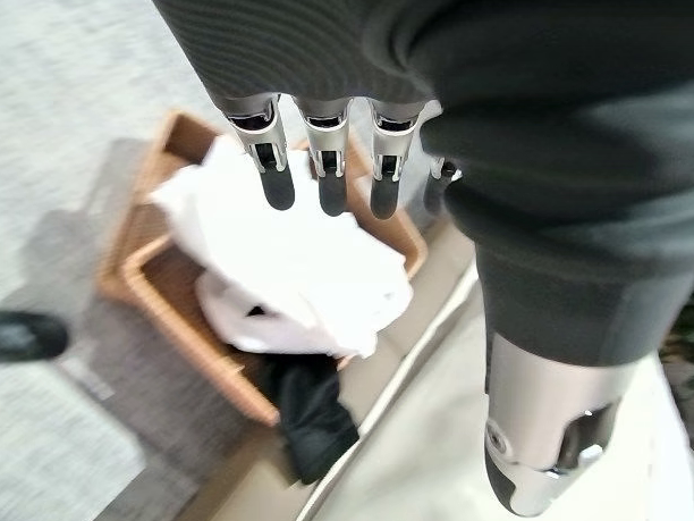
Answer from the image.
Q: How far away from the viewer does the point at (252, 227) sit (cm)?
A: 39.2 centimetres
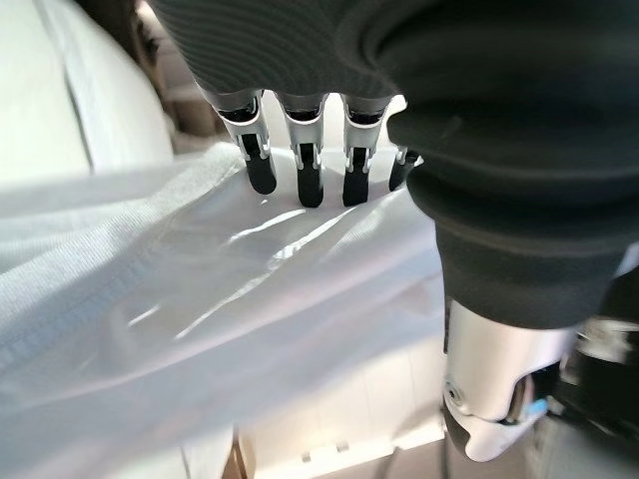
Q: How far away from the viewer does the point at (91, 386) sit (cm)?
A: 13.2 centimetres
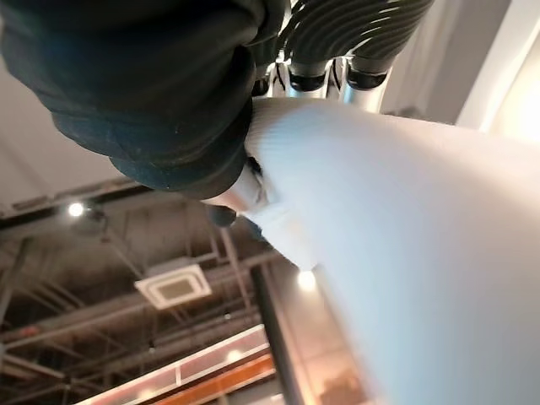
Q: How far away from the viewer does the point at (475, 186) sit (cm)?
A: 6.2 centimetres
